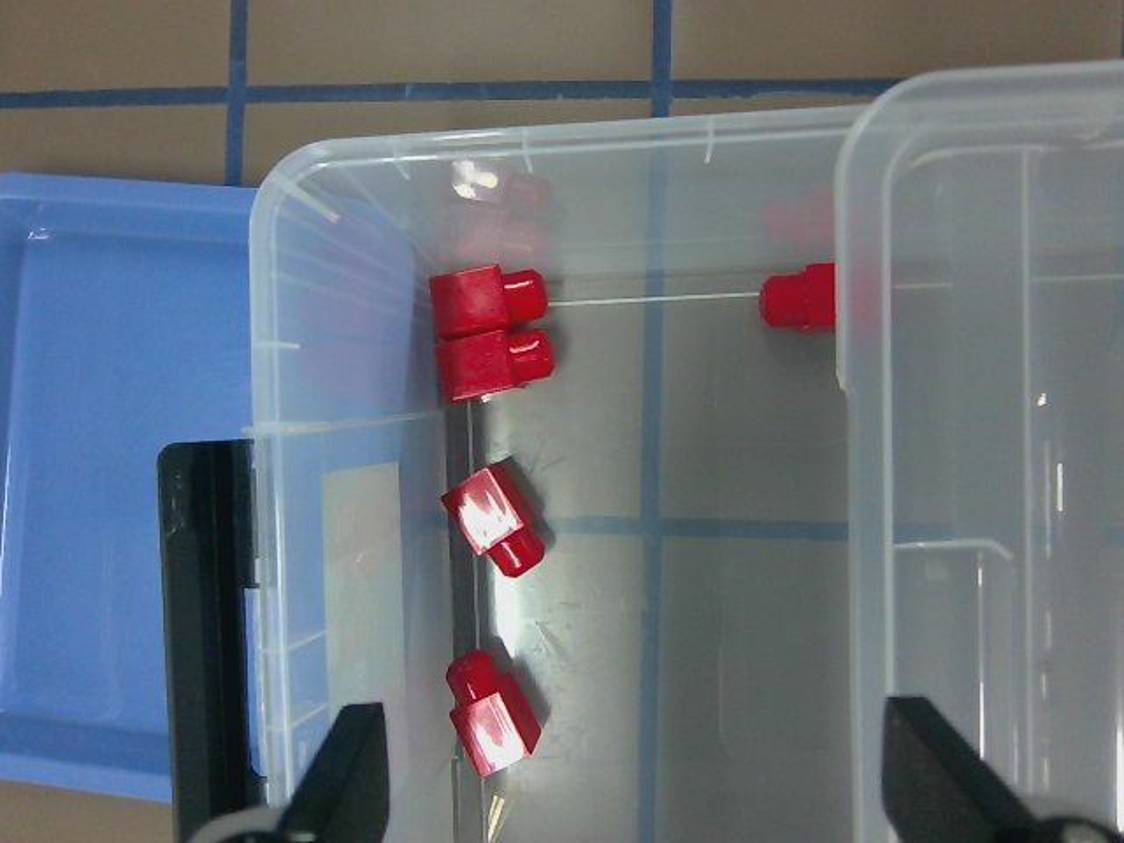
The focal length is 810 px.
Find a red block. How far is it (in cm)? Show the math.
Location: (497, 727)
Endpoints: (462, 657), (514, 760)
Size in pixels = √((514 - 462)² + (760 - 657)²) = 115 px
True size ≈ 5.8 cm
Depth = focal length · true size / size in pixels = 810 · 5.8 / 115 = 40.9 cm
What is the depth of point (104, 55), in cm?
46.3
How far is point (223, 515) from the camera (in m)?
0.289
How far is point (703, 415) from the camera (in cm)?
43.4
